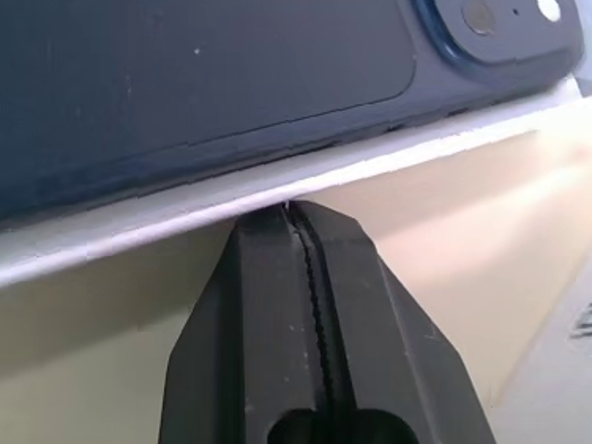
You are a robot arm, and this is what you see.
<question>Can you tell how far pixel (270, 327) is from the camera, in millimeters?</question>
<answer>68 millimeters</answer>
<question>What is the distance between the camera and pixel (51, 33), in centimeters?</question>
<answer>7.0 centimeters</answer>
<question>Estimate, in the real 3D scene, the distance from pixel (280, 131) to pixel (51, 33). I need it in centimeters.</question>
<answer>3.1 centimeters</answer>
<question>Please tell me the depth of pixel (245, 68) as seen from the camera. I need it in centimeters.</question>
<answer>8.1 centimeters</answer>
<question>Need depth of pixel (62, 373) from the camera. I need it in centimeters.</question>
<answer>8.8 centimeters</answer>
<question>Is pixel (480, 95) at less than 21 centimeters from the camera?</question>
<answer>yes</answer>
